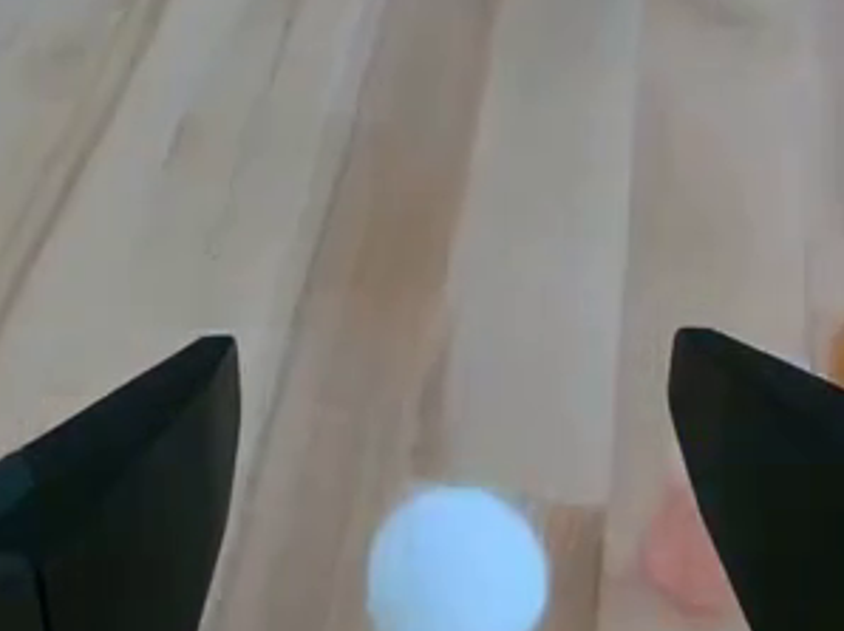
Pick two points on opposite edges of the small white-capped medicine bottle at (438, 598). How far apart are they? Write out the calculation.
Real size ≈ 2.8 cm
Edges: (366, 598), (548, 598)
Size in pixels = 548 - 366 = 182 px
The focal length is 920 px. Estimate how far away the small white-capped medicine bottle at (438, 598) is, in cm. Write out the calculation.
Depth = focal length * real size / size in pixels = 920 * 2.8 / 182 = 14.2 cm
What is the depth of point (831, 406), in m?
0.081
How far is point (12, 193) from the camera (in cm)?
27.2
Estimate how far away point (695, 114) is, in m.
0.262
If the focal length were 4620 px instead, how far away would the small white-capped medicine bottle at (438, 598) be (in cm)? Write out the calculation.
Depth = focal length * real size / size in pixels = 4620 * 2.8 / 182 = 71.1 cm
